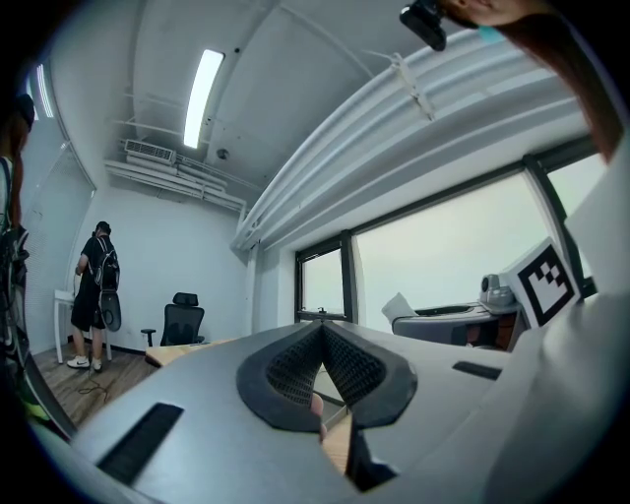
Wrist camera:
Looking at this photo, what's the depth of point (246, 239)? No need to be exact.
224 centimeters.
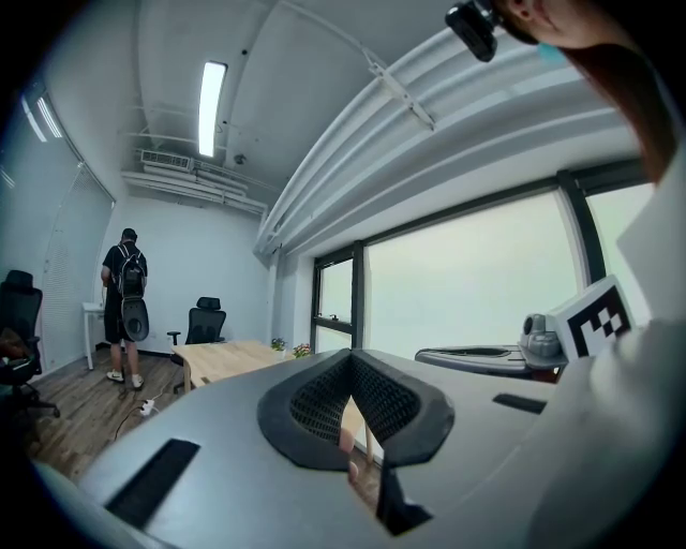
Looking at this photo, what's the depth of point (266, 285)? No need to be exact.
287 centimeters.
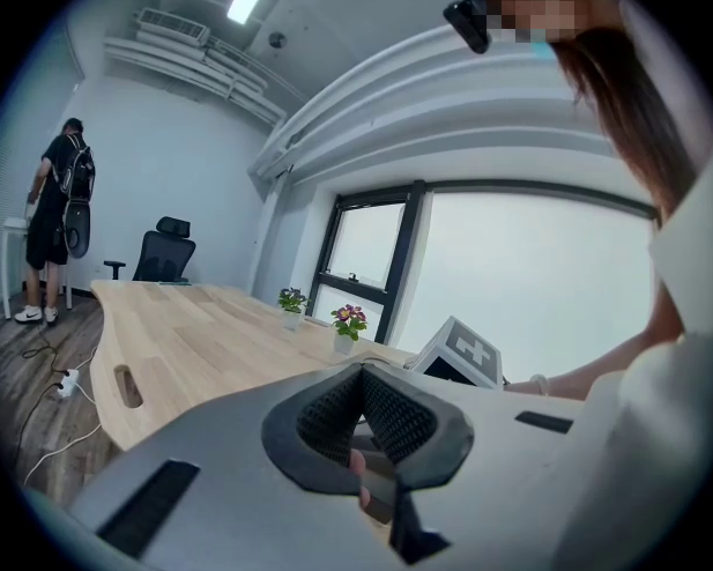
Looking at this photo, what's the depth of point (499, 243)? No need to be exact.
86 centimeters.
